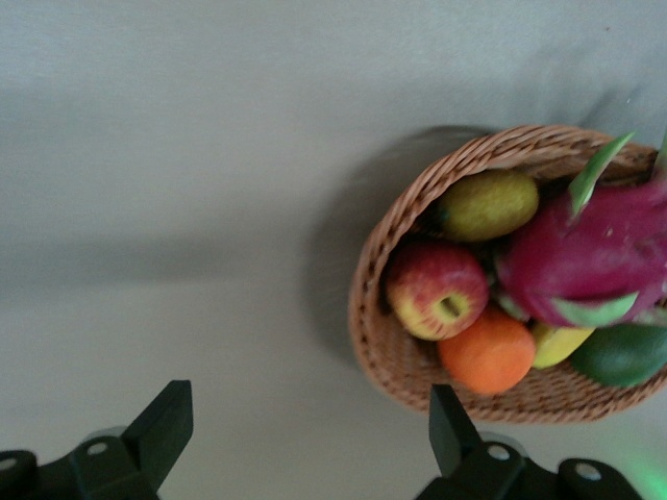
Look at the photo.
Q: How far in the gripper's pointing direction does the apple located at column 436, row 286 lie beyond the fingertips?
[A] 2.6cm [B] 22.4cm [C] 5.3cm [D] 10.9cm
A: D
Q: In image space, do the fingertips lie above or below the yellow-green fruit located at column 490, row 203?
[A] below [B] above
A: A
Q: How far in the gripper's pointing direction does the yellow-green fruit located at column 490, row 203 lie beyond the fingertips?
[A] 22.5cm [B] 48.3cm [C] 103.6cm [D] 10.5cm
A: D
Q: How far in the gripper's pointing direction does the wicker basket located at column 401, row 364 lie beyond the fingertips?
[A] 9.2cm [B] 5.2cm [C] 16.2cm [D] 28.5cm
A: C
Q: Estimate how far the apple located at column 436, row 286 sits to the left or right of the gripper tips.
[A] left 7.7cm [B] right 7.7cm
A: B
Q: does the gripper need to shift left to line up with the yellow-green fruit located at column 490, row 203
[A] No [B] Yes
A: A
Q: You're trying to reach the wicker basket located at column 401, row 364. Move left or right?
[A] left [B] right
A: B
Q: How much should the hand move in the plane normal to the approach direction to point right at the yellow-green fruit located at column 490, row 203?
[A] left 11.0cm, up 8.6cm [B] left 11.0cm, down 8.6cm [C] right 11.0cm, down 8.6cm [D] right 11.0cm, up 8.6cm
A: D
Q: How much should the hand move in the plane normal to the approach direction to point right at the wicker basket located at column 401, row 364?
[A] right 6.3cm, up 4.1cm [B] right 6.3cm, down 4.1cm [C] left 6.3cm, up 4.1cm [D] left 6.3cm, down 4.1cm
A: B
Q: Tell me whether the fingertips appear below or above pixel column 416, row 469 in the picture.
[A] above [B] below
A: A
